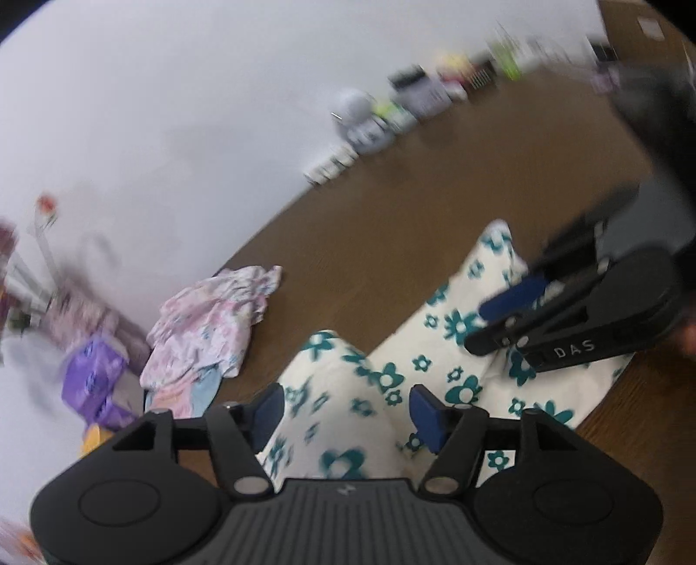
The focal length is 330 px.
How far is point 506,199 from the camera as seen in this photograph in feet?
1.014

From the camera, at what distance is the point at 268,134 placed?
0.545 meters

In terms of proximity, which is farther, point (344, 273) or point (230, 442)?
point (344, 273)

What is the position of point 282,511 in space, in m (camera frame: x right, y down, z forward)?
(-0.012, 0.036, 0.050)

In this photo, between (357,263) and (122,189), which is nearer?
(357,263)

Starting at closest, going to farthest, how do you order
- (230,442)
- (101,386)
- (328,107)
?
(230,442), (101,386), (328,107)

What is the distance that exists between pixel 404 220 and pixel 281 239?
0.240m

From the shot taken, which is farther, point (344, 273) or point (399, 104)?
point (399, 104)

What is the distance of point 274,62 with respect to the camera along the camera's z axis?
0.467 meters

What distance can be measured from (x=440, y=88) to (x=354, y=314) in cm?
57.1

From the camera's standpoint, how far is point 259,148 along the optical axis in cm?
55.2

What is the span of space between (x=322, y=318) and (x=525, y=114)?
461 millimetres

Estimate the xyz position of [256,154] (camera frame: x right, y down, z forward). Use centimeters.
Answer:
(-17.6, -31.3, 55.6)

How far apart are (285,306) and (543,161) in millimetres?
377

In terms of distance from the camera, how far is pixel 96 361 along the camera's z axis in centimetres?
39.0

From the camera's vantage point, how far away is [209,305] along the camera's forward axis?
1.248ft

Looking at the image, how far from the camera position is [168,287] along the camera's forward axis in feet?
1.980

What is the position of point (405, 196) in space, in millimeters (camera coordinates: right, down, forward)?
(79, -161, 412)

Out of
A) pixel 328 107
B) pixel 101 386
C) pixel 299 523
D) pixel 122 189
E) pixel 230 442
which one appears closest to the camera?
pixel 299 523

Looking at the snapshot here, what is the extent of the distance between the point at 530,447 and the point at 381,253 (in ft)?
1.043

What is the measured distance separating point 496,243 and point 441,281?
2.80 inches

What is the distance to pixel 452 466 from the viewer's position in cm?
6.8

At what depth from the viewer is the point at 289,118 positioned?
0.545m
